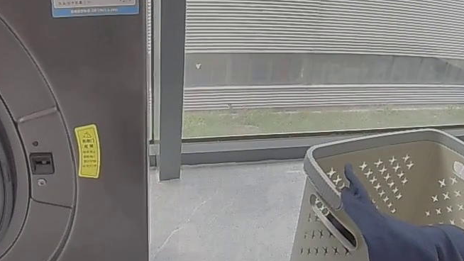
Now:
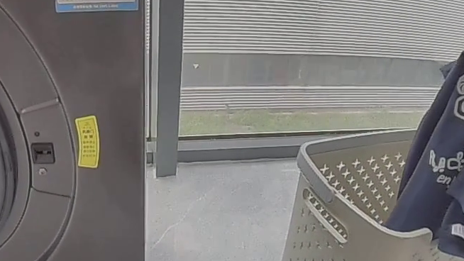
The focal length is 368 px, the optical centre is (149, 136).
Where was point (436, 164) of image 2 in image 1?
moved
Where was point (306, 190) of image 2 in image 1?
[313, 195]
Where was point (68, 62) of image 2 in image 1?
[66, 69]
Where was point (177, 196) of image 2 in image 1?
[180, 199]
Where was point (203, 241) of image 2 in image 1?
[208, 245]
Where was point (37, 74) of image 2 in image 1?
[35, 81]
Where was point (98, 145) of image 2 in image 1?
[99, 154]
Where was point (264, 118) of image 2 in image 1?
[268, 119]
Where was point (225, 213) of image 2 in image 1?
[230, 217]
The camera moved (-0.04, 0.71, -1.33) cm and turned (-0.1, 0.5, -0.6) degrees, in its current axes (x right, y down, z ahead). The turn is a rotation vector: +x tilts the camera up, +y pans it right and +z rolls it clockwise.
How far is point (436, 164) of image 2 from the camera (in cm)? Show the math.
Same point in image 1: it moved, so can't triangulate
Depth ≈ 39.0 cm
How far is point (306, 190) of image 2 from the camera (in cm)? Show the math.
Same point in image 1: (313, 195)
Lens distortion: too large to triangulate
Depth ≈ 56.2 cm
